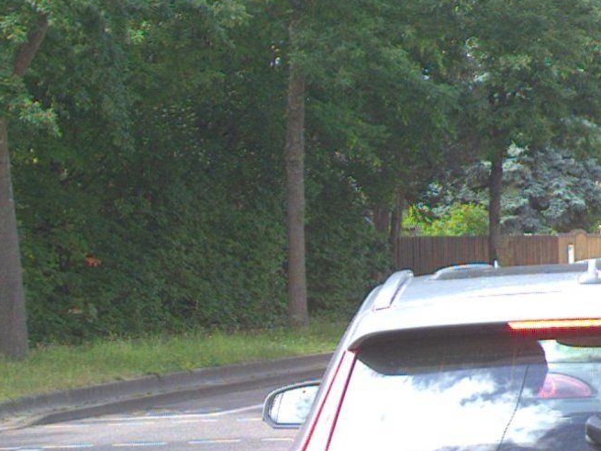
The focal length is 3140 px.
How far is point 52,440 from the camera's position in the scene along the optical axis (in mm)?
31005

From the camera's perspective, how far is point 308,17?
5134cm

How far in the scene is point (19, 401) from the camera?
3453cm

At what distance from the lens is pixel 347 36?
49153 mm

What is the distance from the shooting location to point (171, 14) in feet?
142

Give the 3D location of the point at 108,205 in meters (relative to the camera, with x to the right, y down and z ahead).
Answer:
(-3.17, -0.32, 52.61)

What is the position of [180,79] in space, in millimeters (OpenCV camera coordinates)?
(-1910, -2303, 50278)

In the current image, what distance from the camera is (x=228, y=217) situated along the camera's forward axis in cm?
5686

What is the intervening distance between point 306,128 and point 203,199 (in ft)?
7.42

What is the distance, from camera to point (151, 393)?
125ft

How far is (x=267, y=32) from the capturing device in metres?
54.1

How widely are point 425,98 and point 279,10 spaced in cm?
1224

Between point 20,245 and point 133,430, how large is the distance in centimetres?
1871

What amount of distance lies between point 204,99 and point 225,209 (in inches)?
199

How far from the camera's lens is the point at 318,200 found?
51114 millimetres

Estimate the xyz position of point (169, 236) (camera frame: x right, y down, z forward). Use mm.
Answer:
(-2305, 195, 55534)

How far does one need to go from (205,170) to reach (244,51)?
2877 millimetres
